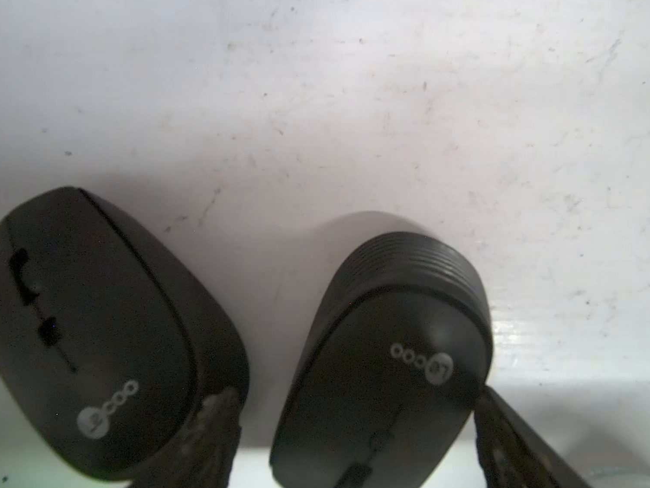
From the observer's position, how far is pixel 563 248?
10.7 cm

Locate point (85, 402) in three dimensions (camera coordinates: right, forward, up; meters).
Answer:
(-0.066, 0.089, -0.041)

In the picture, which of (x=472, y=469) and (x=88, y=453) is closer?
(x=88, y=453)

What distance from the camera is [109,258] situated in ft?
0.307

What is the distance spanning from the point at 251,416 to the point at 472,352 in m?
0.088

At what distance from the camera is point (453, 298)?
83 millimetres

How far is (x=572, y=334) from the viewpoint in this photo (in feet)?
0.361

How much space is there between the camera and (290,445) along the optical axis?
0.093 meters

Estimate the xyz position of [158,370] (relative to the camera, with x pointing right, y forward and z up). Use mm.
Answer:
(-47, 89, -33)

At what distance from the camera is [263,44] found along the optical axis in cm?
10.7

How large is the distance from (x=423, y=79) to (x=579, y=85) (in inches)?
2.40

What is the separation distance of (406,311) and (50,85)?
0.144 m

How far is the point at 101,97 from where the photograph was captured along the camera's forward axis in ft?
0.369

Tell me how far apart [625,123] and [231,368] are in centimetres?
17.0

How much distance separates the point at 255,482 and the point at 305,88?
146 mm

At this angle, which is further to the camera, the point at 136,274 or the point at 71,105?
the point at 71,105

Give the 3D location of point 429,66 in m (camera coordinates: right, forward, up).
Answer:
(0.039, 0.104, 0.062)

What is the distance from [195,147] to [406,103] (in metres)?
0.080

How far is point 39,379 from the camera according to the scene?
0.297ft

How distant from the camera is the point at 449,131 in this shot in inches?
4.17

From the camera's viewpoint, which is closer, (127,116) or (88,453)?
(88,453)
